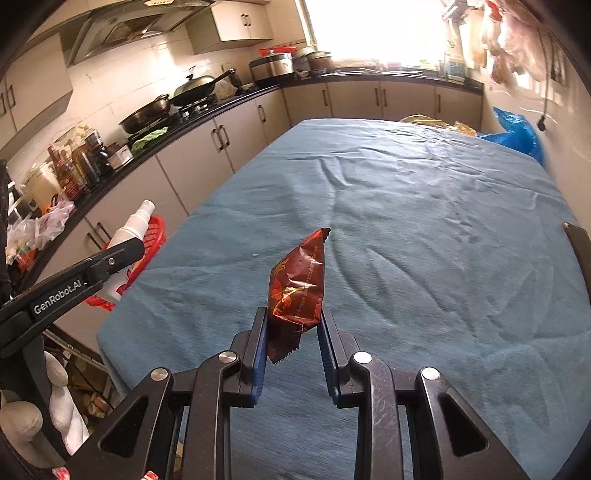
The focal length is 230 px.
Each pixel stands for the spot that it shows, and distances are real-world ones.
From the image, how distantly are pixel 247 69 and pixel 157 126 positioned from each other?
1.07 m

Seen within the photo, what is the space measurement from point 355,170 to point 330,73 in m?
1.69

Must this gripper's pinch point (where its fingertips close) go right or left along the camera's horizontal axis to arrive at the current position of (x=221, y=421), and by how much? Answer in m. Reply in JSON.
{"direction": "left", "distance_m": 0.021}

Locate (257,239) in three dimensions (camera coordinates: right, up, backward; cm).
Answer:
(-3.9, 1.9, -26.0)

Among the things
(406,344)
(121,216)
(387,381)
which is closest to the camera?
(387,381)

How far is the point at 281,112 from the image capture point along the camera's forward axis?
1437mm

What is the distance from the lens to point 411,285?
0.18 meters

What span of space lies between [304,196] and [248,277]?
0.458 ft

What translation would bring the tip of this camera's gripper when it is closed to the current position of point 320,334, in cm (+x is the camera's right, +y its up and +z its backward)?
(1.3, -0.1, 2.7)

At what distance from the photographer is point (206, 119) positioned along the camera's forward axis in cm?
92.5

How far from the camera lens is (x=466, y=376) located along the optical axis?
11.3 cm

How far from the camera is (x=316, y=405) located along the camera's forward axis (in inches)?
5.20

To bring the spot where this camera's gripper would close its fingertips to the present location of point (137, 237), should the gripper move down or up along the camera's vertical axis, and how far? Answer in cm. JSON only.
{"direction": "up", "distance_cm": 5.1}

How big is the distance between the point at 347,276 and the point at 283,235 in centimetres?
9.1

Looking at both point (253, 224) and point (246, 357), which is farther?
point (253, 224)

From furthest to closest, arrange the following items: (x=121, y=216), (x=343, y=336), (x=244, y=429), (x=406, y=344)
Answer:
(x=121, y=216)
(x=406, y=344)
(x=244, y=429)
(x=343, y=336)

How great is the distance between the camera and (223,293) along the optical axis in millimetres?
216

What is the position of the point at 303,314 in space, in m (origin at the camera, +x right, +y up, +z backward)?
(0.006, -0.029, -0.108)

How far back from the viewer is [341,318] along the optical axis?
0.578ft

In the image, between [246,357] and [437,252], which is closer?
[246,357]

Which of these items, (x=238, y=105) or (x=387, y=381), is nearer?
(x=387, y=381)

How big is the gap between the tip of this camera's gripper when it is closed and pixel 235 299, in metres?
0.10

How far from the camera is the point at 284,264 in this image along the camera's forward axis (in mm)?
122

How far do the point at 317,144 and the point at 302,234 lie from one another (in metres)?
0.27

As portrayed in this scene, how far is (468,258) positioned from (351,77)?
1523mm

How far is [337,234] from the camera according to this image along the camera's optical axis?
0.24 meters

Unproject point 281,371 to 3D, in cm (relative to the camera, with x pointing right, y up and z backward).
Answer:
(-0.7, -8.7, -15.5)
